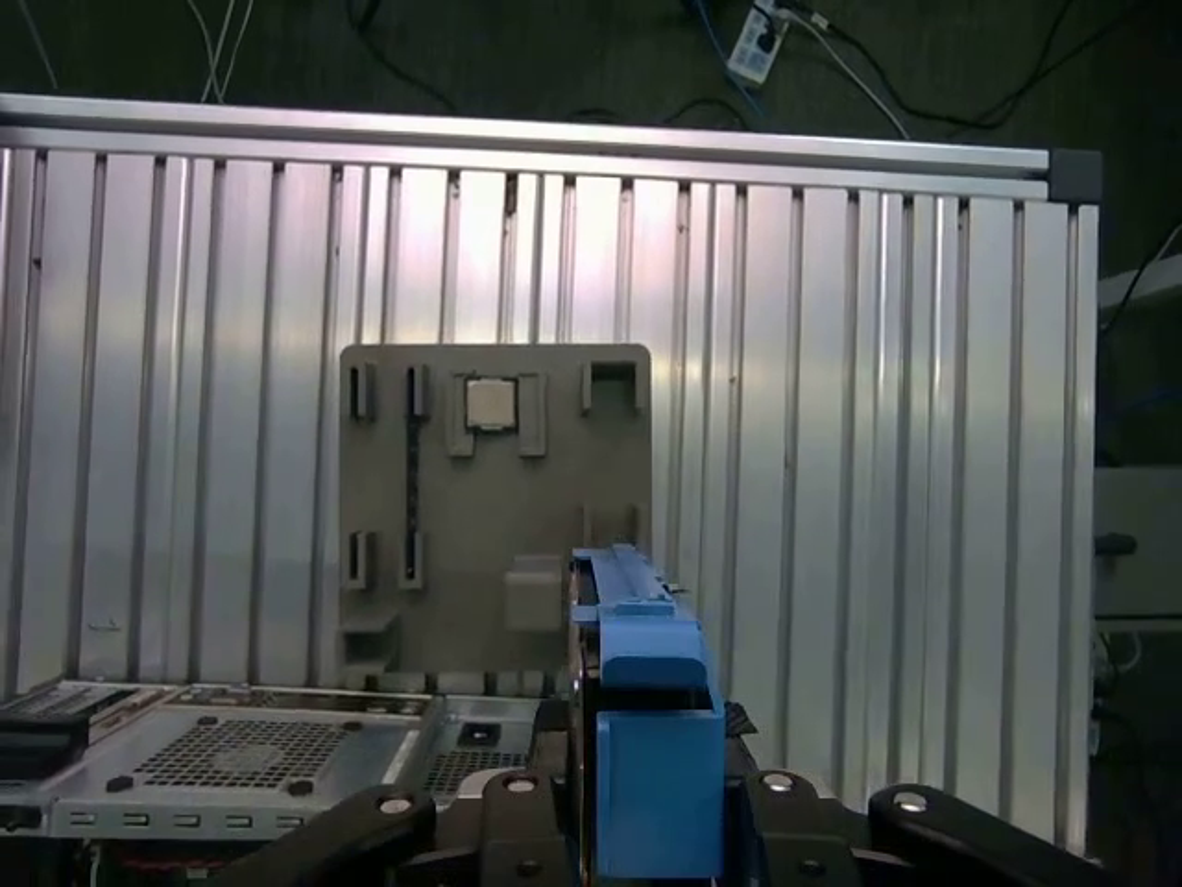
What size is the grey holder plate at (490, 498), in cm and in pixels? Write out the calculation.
Actual size ≈ 23.1 cm
Edges: (495, 344), (495, 688)
Apparent size = 688 − 344 = 344 px
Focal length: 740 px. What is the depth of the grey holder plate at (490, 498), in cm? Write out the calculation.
Distance = focal length × actual size / apparent size = 740 × 23.1 / 344 = 49.7 cm
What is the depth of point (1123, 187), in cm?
138.5
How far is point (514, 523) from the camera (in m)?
0.49
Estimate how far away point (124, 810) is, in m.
0.31
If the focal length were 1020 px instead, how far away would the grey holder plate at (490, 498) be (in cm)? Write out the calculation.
Distance = focal length × actual size / apparent size = 1020 × 23.1 / 344 = 68.5 cm
